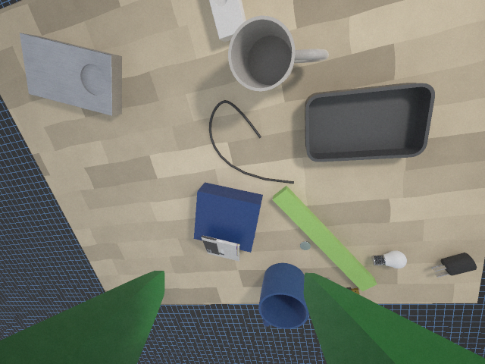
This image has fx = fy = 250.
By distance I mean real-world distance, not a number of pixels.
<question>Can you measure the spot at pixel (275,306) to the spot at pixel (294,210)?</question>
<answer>0.20 m</answer>
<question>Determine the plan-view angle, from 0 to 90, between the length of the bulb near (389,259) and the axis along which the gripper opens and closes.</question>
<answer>15 deg</answer>
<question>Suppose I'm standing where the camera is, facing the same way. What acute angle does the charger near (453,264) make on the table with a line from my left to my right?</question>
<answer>31 deg</answer>
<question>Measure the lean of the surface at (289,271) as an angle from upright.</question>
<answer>2 deg</answer>
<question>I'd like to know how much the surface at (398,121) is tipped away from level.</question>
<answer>0 deg</answer>
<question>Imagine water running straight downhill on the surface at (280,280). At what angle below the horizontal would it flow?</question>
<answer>89 deg</answer>
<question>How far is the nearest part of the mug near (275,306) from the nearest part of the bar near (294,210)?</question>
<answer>0.06 m</answer>
